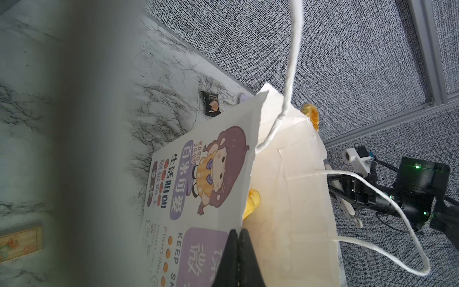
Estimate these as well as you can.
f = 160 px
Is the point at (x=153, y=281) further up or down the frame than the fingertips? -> Down.
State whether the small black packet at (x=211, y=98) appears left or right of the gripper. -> left
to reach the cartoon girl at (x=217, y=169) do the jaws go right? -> No.
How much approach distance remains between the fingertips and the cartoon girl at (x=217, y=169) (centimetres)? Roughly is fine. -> 5
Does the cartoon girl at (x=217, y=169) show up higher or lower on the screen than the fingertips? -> Higher.
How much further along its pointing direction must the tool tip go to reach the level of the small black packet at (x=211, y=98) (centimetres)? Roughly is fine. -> 41
